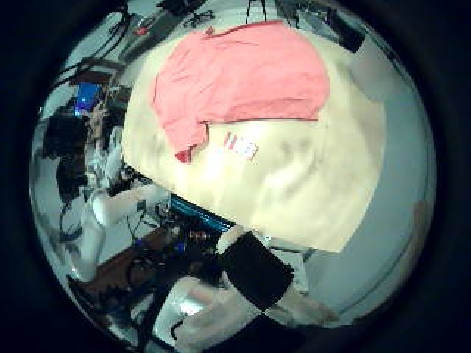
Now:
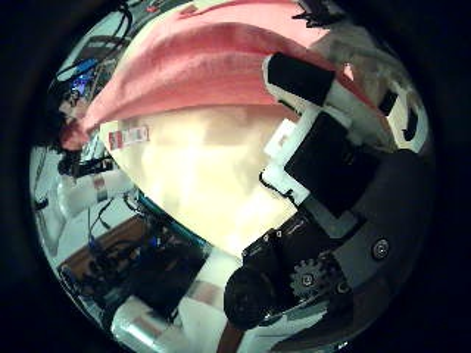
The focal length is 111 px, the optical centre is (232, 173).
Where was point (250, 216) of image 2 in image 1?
[265, 198]
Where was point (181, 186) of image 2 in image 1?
[218, 186]
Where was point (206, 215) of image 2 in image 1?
[237, 203]
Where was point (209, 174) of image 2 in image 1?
[238, 175]
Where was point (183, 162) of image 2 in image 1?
[219, 171]
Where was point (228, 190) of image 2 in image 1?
[250, 183]
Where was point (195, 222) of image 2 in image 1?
[228, 211]
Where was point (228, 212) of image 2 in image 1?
[251, 197]
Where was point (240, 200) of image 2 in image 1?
[258, 188]
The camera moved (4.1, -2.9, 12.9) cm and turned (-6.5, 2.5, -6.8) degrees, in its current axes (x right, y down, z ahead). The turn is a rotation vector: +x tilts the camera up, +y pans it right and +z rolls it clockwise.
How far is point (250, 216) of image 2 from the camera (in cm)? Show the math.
Same point in image 1: (265, 198)
Lens distortion: small
Without the rotation = (265, 198) rotated by (6.5, -2.5, 6.8) degrees = (257, 188)
Shift in y = 188 - 216 = -28 px
Pixels from centre = 188 - 173 = 15 px
Depth = (focal length × move down - pixels from centre × move ahead) / shift = (111 × (-2.9) - 15 × 12.9) / (-28) = (-321.9 - 193.5) / (-28) = -515.4 / (-28) = 18.4 cm
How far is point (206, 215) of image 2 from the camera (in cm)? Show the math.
Same point in image 1: (237, 203)
Lens distortion: small
Without the rotation = (237, 203) rotated by (6.5, -2.5, 6.8) degrees = (229, 190)
Shift in y = 190 - 215 = -25 px
Pixels from centre = 190 - 173 = 17 px
Depth = (focal length × move down - pixels from centre × move ahead) / shift = (111 × (-2.9) - 17 × 12.9) / (-25) = (-321.9 - 219.3) / (-25) = -541.2 / (-25) = 21.6 cm
